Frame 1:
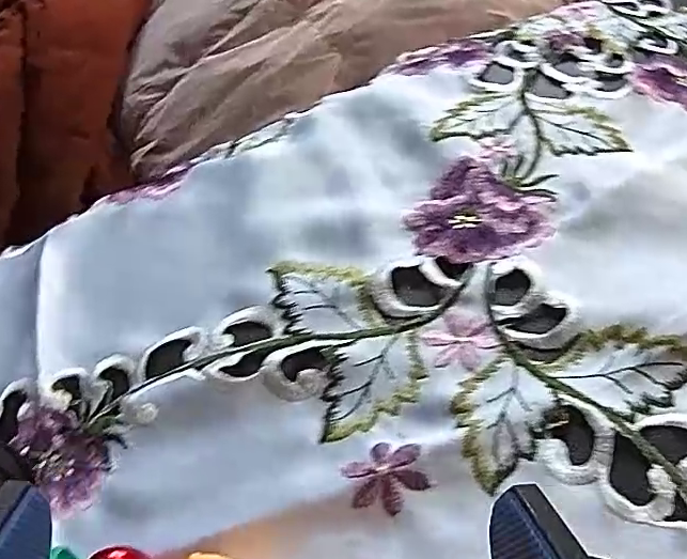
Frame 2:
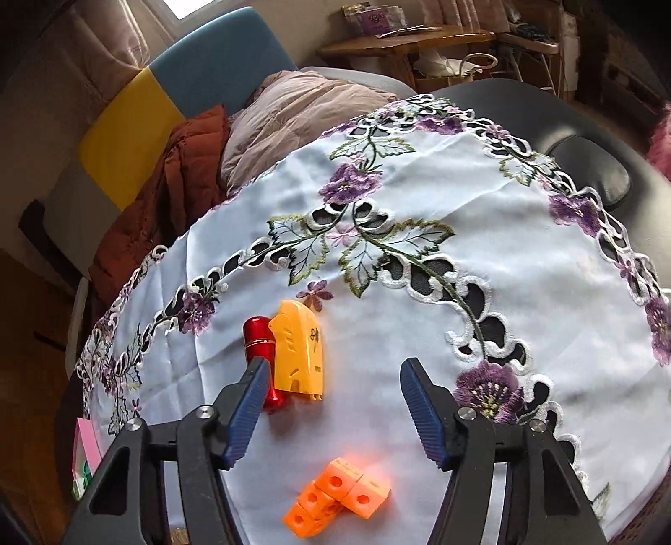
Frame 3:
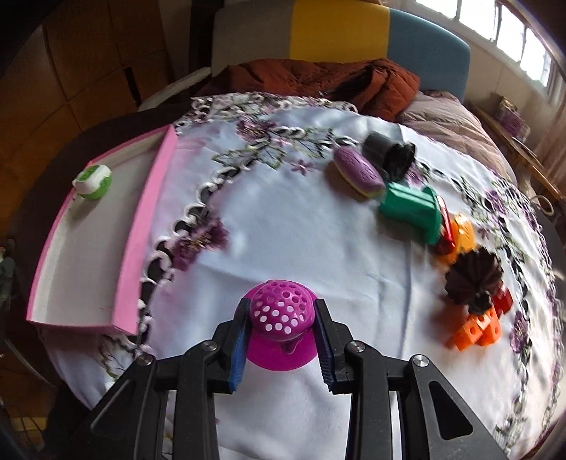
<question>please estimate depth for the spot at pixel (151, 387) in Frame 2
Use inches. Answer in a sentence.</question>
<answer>The spot at pixel (151, 387) in Frame 2 sits 9.0in from the camera.</answer>
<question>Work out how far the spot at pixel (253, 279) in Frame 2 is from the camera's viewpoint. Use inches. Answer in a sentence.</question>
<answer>From the lens, the spot at pixel (253, 279) in Frame 2 is about 9.3in away.</answer>
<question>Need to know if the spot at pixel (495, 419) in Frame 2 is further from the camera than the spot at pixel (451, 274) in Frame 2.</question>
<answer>no</answer>
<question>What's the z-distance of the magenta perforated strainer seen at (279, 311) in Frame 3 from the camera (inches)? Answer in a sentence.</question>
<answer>The camera sees the magenta perforated strainer seen at (279, 311) in Frame 3 at a depth of 3.5in.</answer>
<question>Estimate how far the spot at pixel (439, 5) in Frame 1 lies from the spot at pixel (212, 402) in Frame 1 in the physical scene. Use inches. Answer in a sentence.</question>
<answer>The spot at pixel (212, 402) in Frame 1 and the spot at pixel (439, 5) in Frame 1 are 12.7in apart.</answer>
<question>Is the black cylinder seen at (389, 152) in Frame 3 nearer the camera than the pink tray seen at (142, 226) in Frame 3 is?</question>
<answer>no</answer>
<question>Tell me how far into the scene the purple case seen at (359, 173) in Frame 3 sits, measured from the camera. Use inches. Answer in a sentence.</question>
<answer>The camera sees the purple case seen at (359, 173) in Frame 3 at a depth of 8.2in.</answer>
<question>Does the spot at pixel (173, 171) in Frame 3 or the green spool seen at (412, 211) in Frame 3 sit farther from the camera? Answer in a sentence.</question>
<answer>In terms of distance to the camera, between the spot at pixel (173, 171) in Frame 3 and the green spool seen at (412, 211) in Frame 3 the larger belongs to the spot at pixel (173, 171) in Frame 3.</answer>
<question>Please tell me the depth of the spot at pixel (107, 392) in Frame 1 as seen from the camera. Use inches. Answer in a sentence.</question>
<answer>The z-distance from the camera to the spot at pixel (107, 392) in Frame 1 is 10.6in.</answer>
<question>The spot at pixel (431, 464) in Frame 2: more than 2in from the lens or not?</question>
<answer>yes</answer>
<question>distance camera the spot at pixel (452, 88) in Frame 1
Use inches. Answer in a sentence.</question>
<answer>Along the camera's viewing axis, the spot at pixel (452, 88) in Frame 1 is 13.6in out.</answer>
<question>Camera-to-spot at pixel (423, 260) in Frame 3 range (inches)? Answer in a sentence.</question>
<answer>The depth of the spot at pixel (423, 260) in Frame 3 is 7.2in.</answer>
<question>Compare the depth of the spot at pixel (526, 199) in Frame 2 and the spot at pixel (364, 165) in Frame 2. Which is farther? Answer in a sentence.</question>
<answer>For the spot at pixel (526, 199) in Frame 2 versus the spot at pixel (364, 165) in Frame 2, the deeper object is the spot at pixel (364, 165) in Frame 2.</answer>
